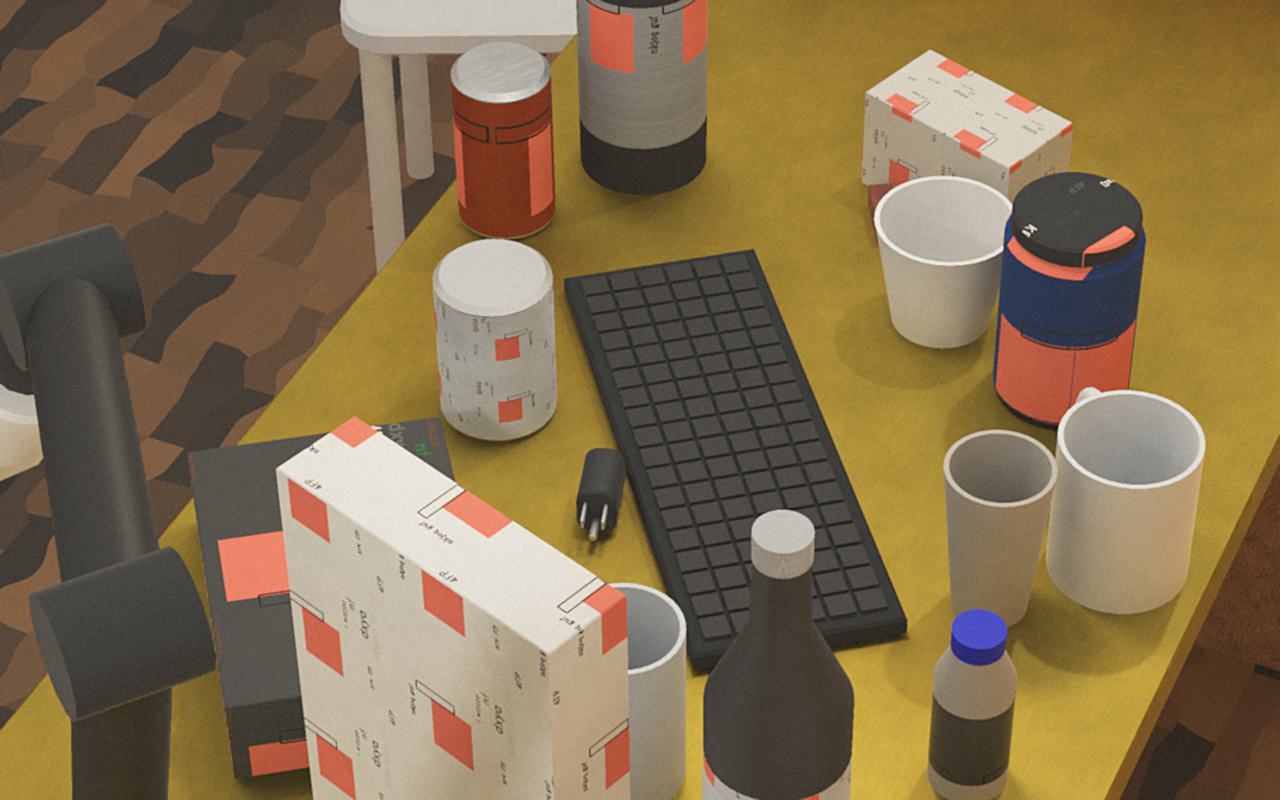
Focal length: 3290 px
[request] Need depth of the cup @ column 942, row 257 from the camera. Write numbers in words.
[reply] seven feet
[request] What depth does the camera see the mug @ column 1118, row 523 at? Write numbers in words.
[reply] six feet
[request] Which is farther from the spot the photo was taken from, the plug @ column 600, row 491 or point column 765, row 760?
[reply] the plug @ column 600, row 491
[request] depth of point column 1200, row 654
Write numbers in words.
[reply] ten feet
[request] I'm trying to tell which is farther from the camera, point column 356, row 285 or the box @ column 958, row 130.
[reply] point column 356, row 285
